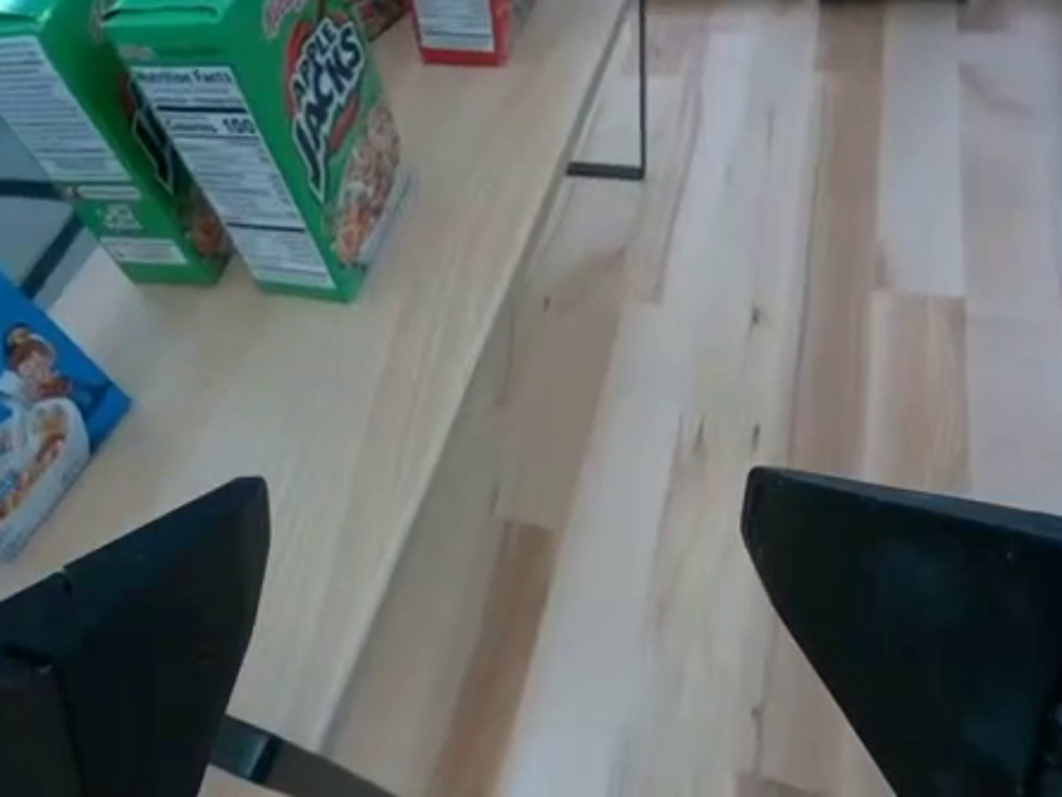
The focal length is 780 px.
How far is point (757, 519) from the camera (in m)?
0.103
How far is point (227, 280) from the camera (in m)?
0.326
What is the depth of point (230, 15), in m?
0.211
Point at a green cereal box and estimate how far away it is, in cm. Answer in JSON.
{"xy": [230, 22], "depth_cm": 21.1}
